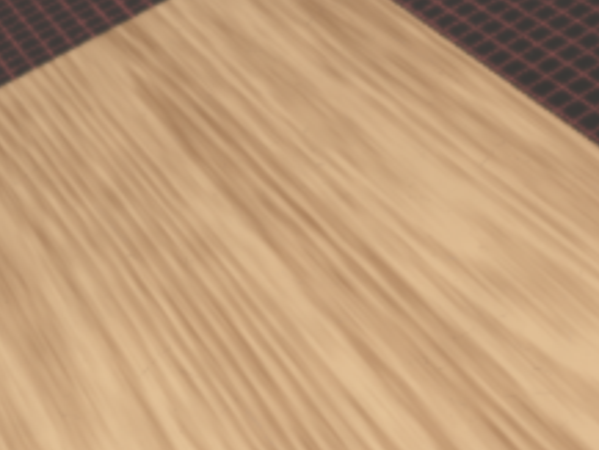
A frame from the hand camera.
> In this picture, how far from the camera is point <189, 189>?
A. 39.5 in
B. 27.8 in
B. 27.8 in
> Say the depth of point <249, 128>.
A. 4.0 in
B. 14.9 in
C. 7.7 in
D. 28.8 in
D. 28.8 in
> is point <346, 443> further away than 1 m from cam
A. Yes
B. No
B. No
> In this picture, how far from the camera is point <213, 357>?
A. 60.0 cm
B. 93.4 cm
A. 60.0 cm
